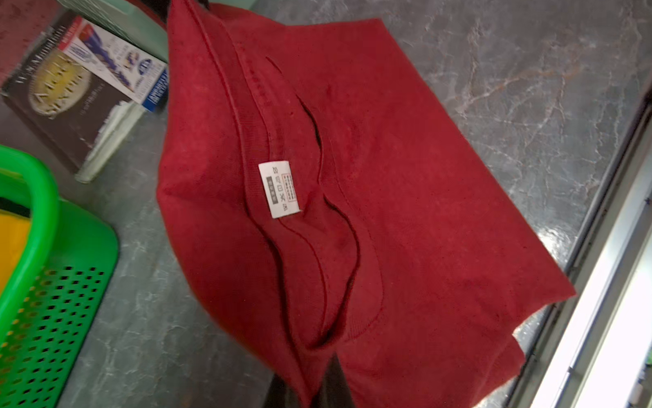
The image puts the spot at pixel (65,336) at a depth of 220 mm.
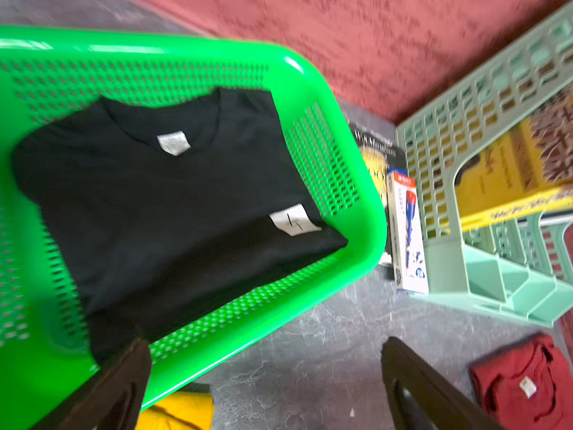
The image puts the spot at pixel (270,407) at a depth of 262 mm.
